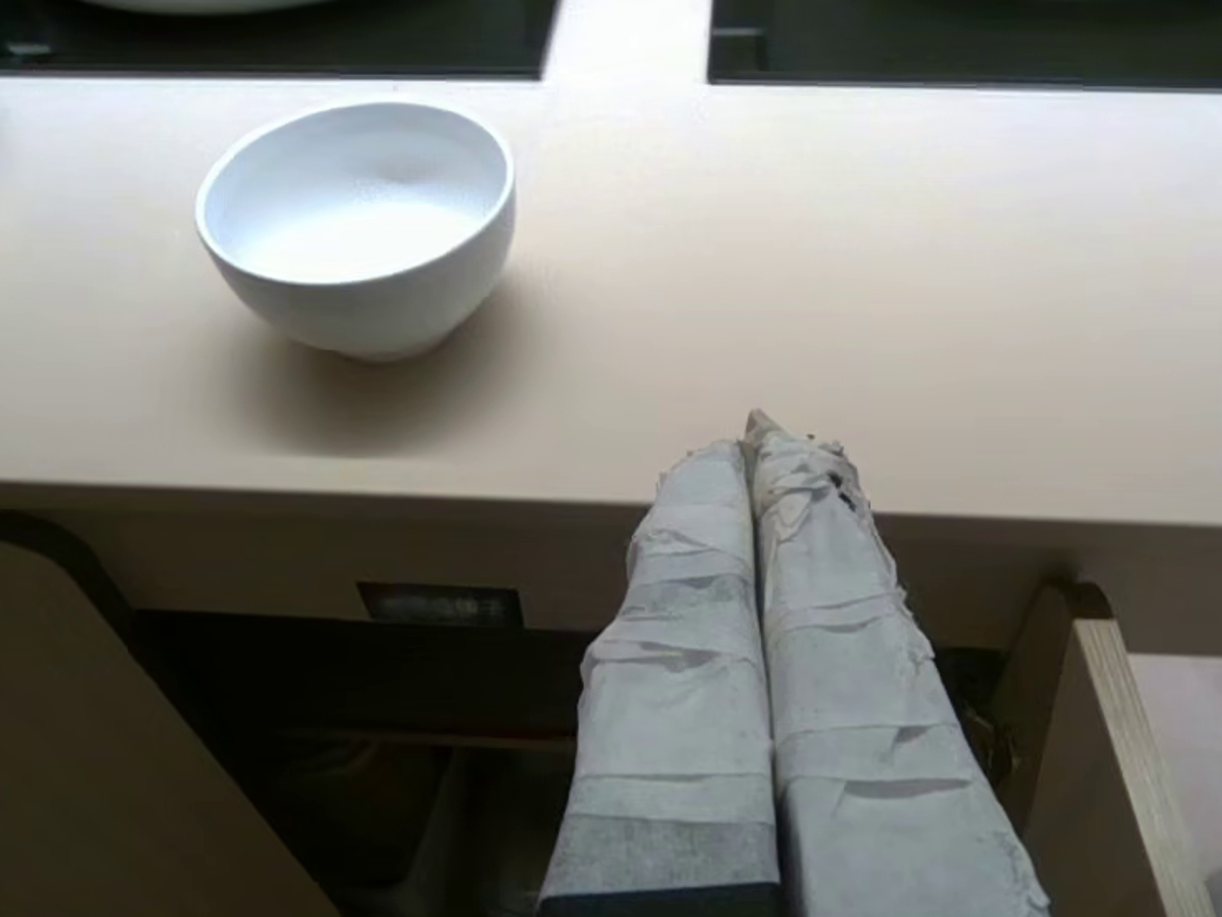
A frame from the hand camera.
- How far off is the dish located at [352, 204] from whoever took this picture? Roughly is fine. Answer in a sentence.
- I'd say 439 mm.
- Is the breadth of the dish located at [352, 204] smaller than 200 mm?
- yes
